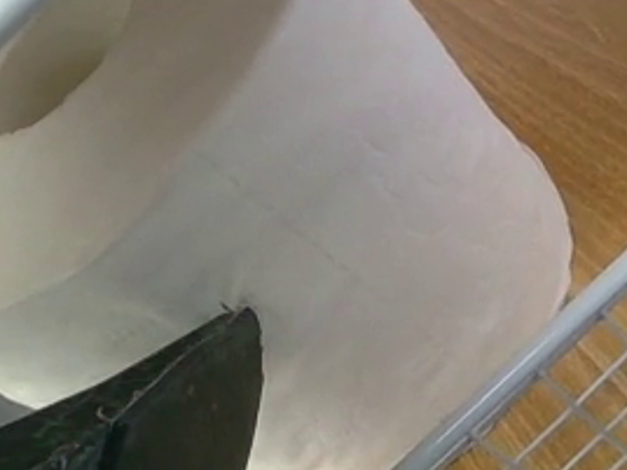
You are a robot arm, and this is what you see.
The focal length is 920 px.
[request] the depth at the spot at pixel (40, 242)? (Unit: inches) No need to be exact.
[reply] 6 in.
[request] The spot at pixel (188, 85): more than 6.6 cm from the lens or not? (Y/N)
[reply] Y
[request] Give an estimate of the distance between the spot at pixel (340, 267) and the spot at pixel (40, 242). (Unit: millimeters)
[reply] About 45 mm, straight-line.
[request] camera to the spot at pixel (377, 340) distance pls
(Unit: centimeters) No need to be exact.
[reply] Its depth is about 17 cm.
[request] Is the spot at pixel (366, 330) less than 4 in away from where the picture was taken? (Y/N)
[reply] N
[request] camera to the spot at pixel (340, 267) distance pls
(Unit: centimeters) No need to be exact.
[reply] The camera is 15 cm from the spot at pixel (340, 267).
